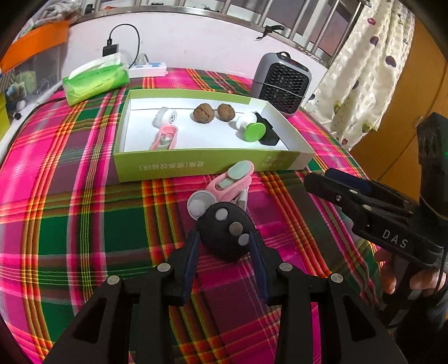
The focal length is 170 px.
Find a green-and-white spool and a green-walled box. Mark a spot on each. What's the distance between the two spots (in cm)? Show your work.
Green-and-white spool: at (253, 132), depth ≈ 22.4 cm
Green-walled box: at (196, 165), depth ≈ 15.7 cm
Offset in the image plane ≈ 8.7 cm
Depth offset = 22.4 - 15.7 = 6.7 cm
Total distance = sqrt(offset in the image plane^2 + depth offset^2) = sqrt(8.7^2 + 6.7^2) = 11.0 cm
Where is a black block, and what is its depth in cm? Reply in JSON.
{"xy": [267, 132], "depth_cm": 23.4}
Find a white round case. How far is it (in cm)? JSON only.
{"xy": [166, 116], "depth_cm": 18.4}
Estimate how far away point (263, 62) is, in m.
0.255
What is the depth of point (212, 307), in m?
0.102
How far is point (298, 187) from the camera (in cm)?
21.0
